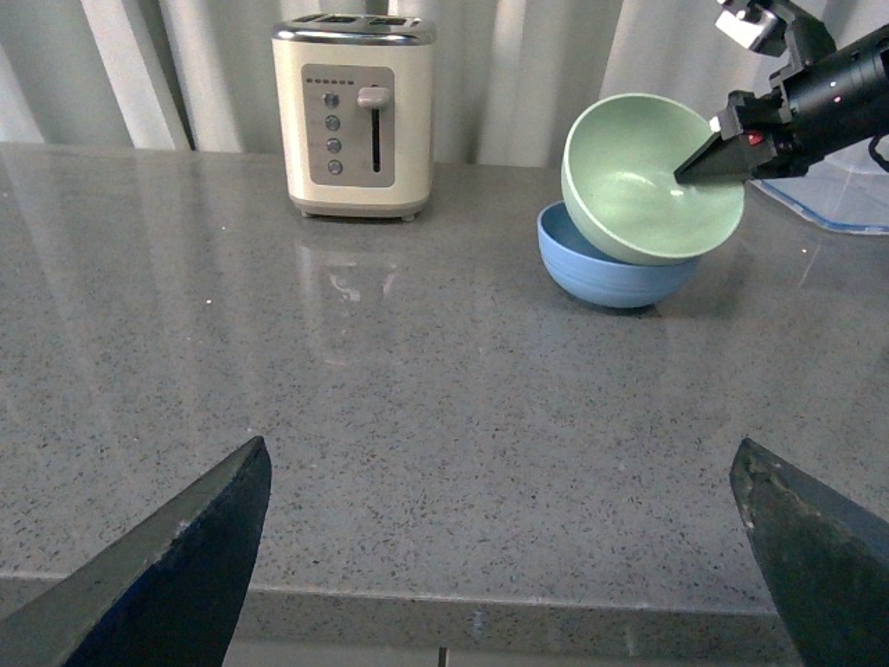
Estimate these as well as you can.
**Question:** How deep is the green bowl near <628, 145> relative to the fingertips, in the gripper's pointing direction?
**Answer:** around 39.3 cm

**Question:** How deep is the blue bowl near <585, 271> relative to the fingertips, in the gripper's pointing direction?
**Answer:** around 30.3 cm

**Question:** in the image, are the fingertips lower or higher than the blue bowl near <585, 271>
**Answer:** lower

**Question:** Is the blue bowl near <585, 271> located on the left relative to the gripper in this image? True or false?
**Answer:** false

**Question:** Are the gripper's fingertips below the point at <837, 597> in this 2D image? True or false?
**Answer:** false

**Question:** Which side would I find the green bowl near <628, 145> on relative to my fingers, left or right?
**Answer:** right

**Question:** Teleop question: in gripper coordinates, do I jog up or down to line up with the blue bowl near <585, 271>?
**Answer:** down

